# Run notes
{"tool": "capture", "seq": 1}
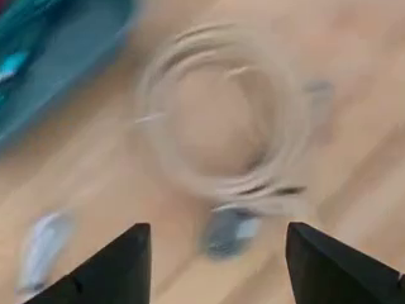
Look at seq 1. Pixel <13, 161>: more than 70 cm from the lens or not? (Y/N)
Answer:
N
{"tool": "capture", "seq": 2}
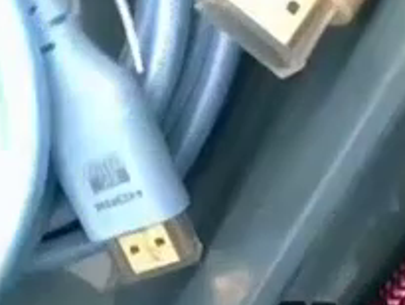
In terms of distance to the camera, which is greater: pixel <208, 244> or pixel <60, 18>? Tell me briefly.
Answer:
Pixel <208, 244> is farther.
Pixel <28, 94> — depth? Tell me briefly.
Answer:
Roughly 11.6 cm from the viewpoint.
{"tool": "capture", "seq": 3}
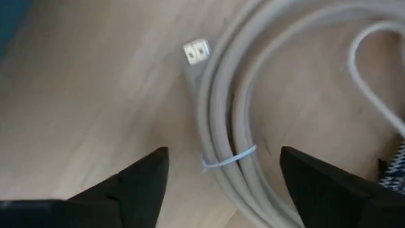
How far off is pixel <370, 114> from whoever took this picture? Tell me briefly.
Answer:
11.6 cm from the camera.
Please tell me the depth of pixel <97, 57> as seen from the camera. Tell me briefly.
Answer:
I'd say 10.6 cm.
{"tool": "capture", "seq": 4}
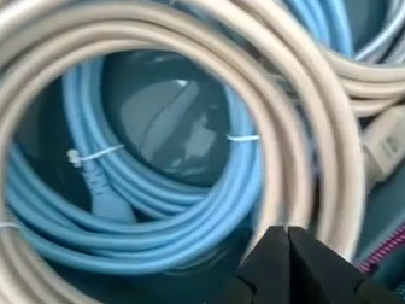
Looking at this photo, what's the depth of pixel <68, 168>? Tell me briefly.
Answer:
Close to 18.2 cm.
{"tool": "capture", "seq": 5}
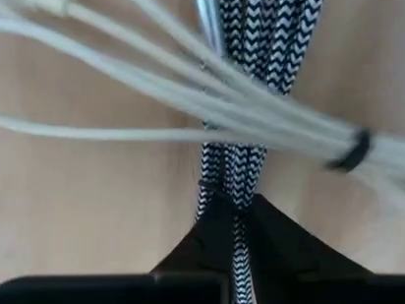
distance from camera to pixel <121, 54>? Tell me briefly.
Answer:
Estimated at 9.1 cm.
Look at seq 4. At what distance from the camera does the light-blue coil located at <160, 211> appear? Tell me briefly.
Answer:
17.5 cm from the camera.
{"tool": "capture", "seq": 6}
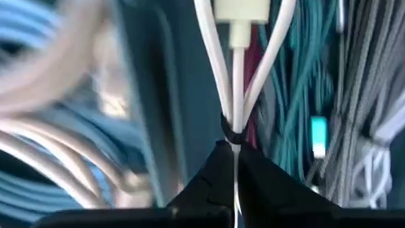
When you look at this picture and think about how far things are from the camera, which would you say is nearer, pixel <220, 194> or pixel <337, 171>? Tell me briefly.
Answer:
Pretty sure it's pixel <220, 194>.
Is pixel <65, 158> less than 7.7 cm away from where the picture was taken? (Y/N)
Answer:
N
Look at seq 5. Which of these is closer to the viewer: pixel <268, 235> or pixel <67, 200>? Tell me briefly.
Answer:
Pixel <268, 235>, I think.
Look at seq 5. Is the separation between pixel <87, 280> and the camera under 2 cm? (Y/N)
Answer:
N
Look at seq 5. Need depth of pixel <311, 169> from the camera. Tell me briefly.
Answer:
10.6 cm from the camera.
